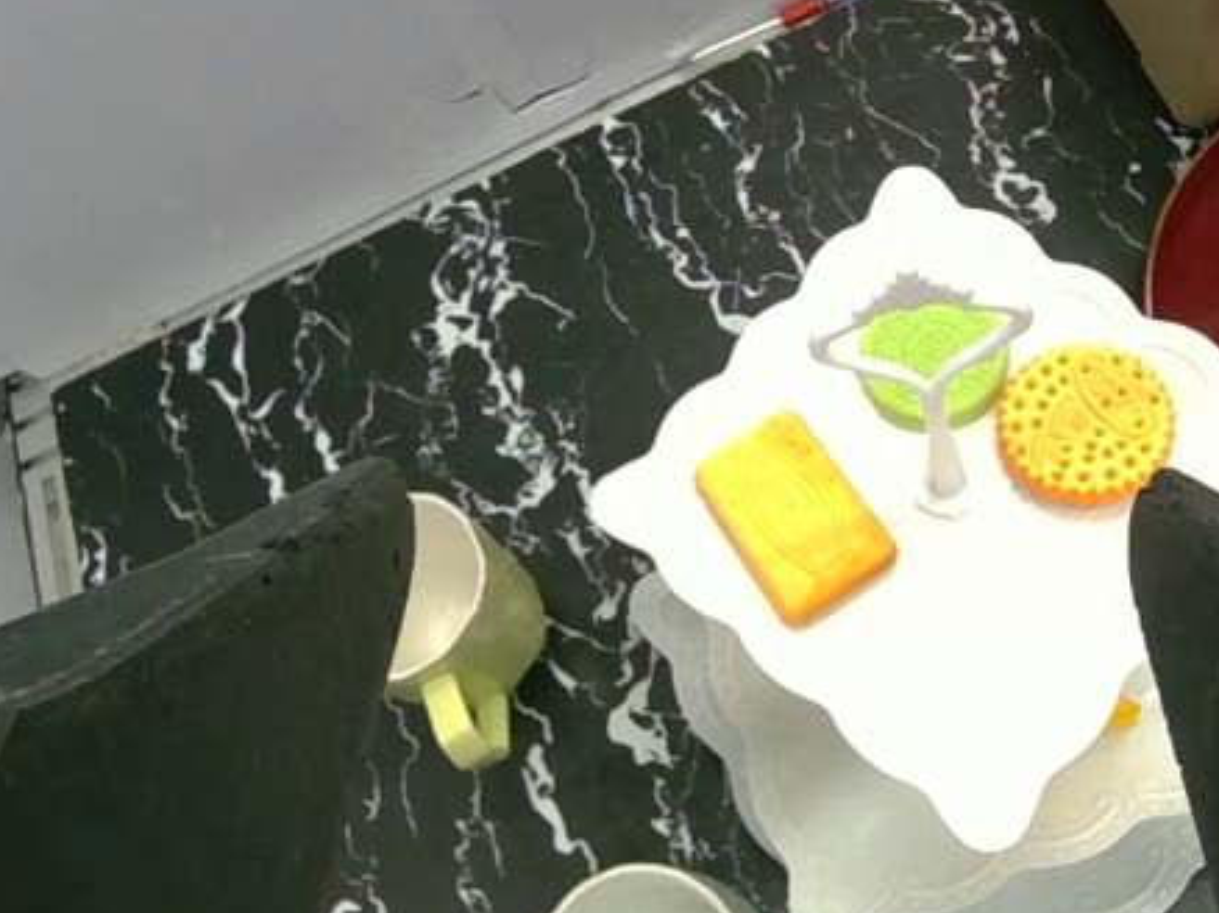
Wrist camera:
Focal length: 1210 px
(1) If you average the pixel positions of the pale yellow-green mug and the green round biscuit, is the result to the left or right of the green round biscuit?
Solution: Left.
(2) Which way should the orange rectangular pastry slide to get farther from the centre of the photo, left or right?
Solution: Right.
(3) Using column numbers that increase to the right, is the column of the green round biscuit the bigger number compared with the pale yellow-green mug?
Solution: Yes.
(4) If you read the photo like a line of English text, does the orange rectangular pastry come before or after the middle?
Solution: After.
(5) If a gradient fades the image to black at its bottom edge, which of the orange rectangular pastry or the green round biscuit would be dimmed more?
Solution: The orange rectangular pastry.
(6) If a depth map placed the orange rectangular pastry at the distance where the pale yellow-green mug really is, would the mapped distance for the orange rectangular pastry be too high or too low?
Solution: Too high.
